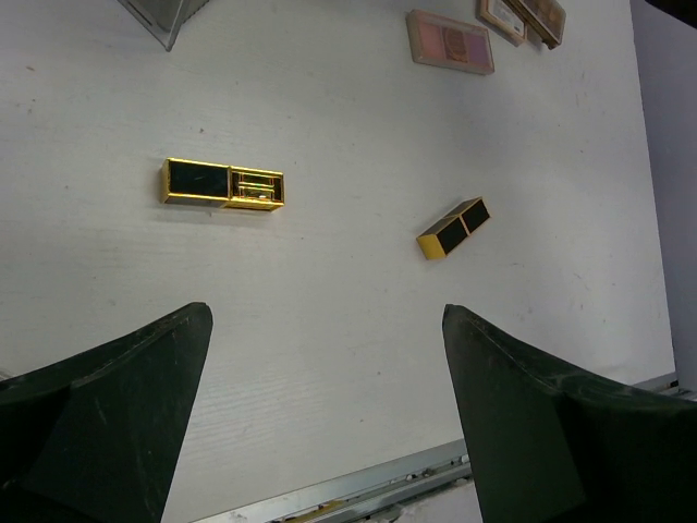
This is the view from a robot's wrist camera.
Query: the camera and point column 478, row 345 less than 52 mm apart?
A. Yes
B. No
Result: B. No
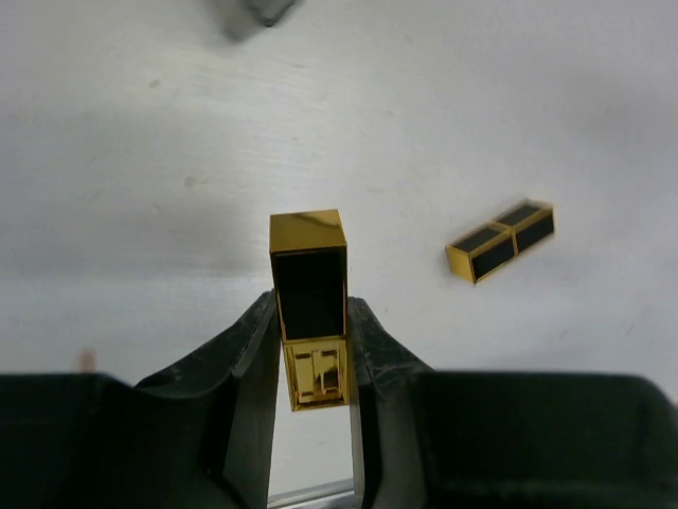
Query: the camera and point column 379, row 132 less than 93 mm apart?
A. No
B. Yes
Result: A. No
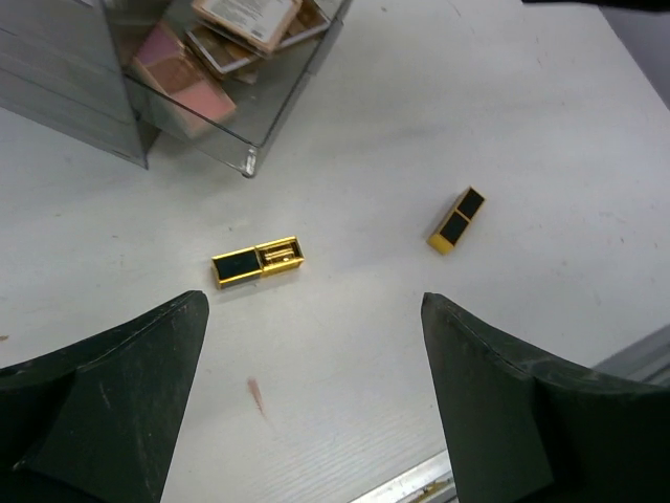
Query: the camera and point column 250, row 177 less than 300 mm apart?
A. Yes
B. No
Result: B. No
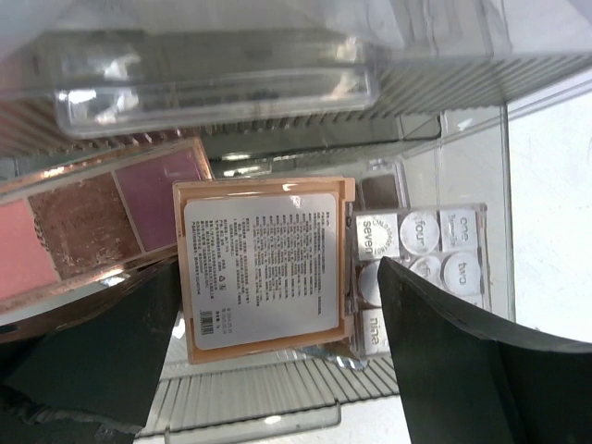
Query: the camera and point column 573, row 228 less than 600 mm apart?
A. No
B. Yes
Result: B. Yes
